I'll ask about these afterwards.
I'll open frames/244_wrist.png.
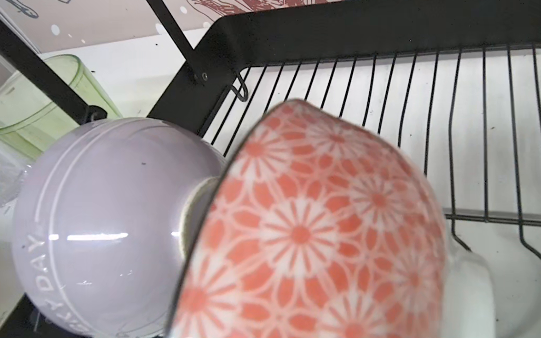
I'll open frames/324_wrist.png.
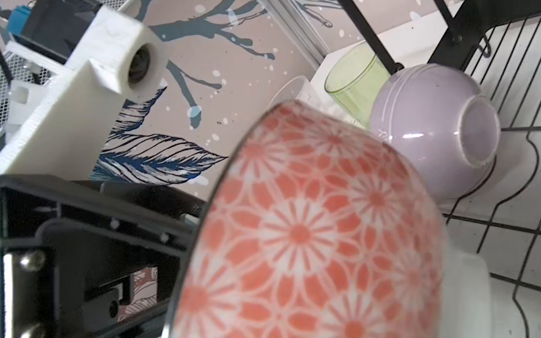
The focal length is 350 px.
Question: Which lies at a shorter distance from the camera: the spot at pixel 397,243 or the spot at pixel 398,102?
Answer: spot at pixel 397,243

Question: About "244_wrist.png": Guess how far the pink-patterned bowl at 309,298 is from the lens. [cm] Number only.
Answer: 6.0

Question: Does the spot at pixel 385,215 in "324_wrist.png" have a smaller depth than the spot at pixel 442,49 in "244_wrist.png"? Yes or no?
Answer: Yes.

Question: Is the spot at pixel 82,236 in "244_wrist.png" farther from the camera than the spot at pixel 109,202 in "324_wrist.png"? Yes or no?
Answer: Yes.

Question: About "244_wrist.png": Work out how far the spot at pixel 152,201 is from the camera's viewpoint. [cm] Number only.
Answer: 16.5

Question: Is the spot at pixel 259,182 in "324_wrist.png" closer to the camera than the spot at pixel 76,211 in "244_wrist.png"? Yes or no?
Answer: Yes.

